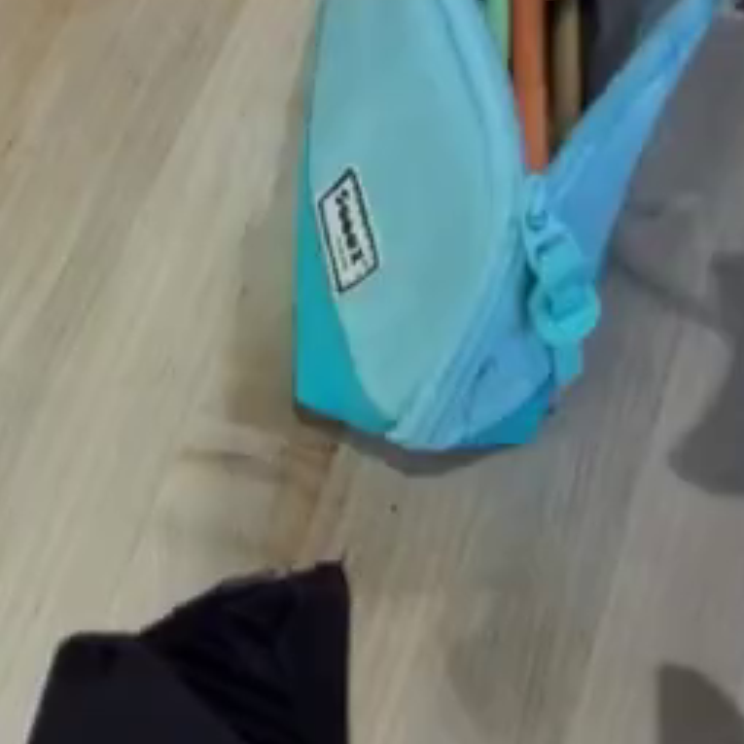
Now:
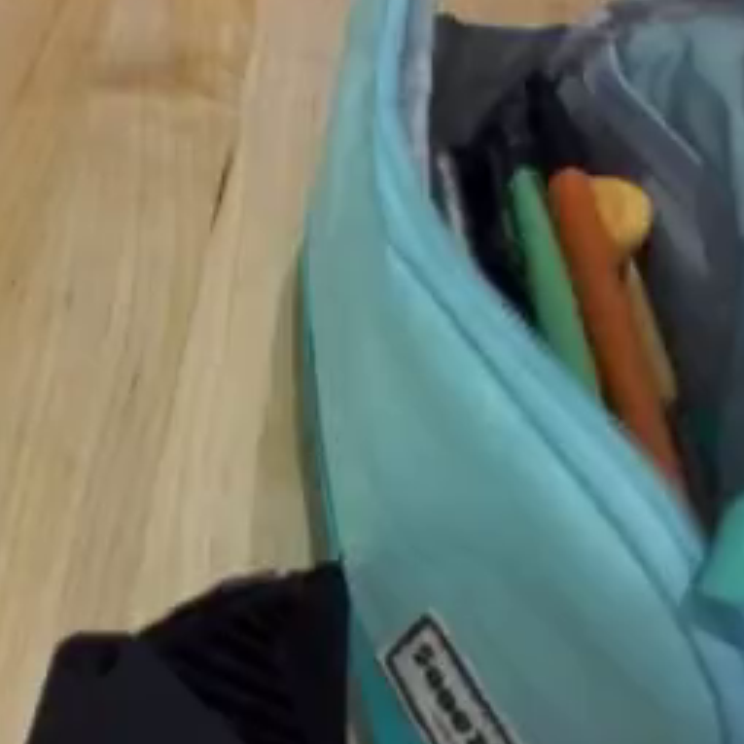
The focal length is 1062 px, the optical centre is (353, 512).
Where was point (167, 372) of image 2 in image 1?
[219, 30]
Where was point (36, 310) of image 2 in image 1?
out of view
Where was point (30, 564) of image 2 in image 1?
[95, 139]
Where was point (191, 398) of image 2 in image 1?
[231, 51]
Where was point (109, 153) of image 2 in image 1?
out of view
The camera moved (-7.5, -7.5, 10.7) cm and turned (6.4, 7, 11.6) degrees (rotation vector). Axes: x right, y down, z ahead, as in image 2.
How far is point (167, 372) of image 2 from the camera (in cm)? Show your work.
Same point in image 1: (219, 30)
Lens distortion: small
Corrected for the turn = (219, 30) rotated by (-6.4, -7, -11.6) degrees = (12, 203)
Shift in y = 203 - 372 = -169 px
Pixels from centre = 203 - 512 = -309 px
Depth = (focal length · move down - pixels from centre · move ahead) / shift = (1062 · (-7.5) - (-309) · 10.7) / (-169) = (-7965 - (-3306.3)) / (-169) = -4658.7 / (-169) = 27.6 cm
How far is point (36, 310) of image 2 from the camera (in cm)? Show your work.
Same point in image 1: out of view, so can't triangulate
Depth by eye ≈ 28.6 cm
